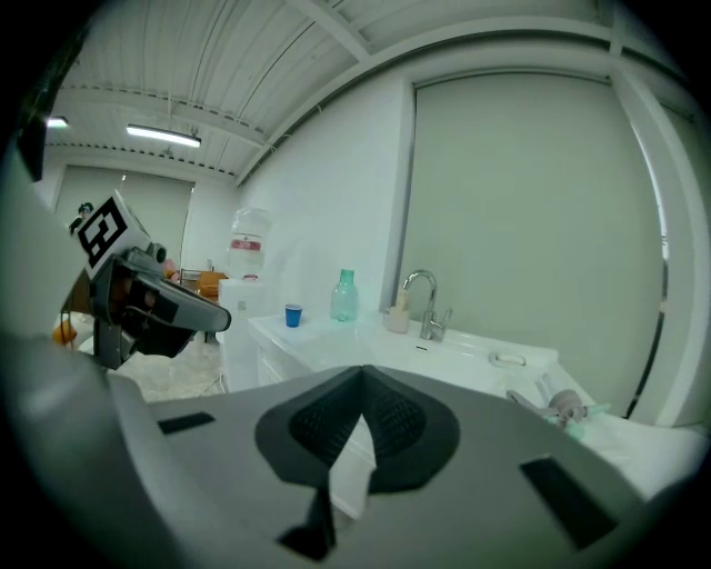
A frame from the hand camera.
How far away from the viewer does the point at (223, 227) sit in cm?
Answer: 317 cm
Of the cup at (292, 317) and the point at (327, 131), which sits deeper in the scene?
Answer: the point at (327, 131)
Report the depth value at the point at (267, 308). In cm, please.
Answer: 167 cm
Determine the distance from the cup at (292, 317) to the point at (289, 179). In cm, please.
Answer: 164 cm
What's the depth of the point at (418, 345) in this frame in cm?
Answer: 57 cm
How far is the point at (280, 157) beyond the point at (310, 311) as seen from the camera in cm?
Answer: 69 cm
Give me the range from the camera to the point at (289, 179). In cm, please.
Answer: 155 cm
